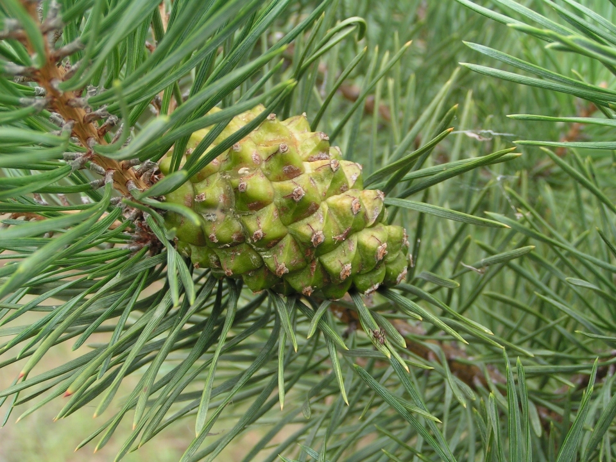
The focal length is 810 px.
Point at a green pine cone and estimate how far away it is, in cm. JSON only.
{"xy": [287, 213], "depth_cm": 14.3}
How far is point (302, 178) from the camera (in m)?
0.144
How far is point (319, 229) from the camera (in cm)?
14.4
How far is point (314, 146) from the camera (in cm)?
14.8
